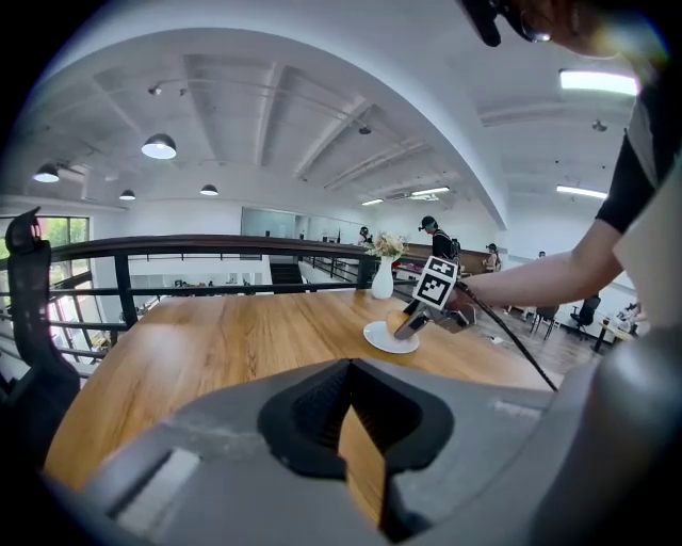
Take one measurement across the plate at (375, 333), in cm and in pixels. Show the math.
True size ≈ 14.6 cm
Edges: (364, 327), (414, 349)
Size in the image = √((414 - 364)² + (349 - 327)²) = 55 px
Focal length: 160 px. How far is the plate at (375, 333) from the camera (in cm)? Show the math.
Depth = focal length × true size / size in the image = 160 × 14.6 / 55 = 42.5 cm
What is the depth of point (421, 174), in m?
3.968
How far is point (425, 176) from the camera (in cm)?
400.8
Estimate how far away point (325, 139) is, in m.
3.212
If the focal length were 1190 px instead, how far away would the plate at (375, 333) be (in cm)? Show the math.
Depth = focal length × true size / size in the image = 1190 × 14.6 / 55 = 315.9 cm
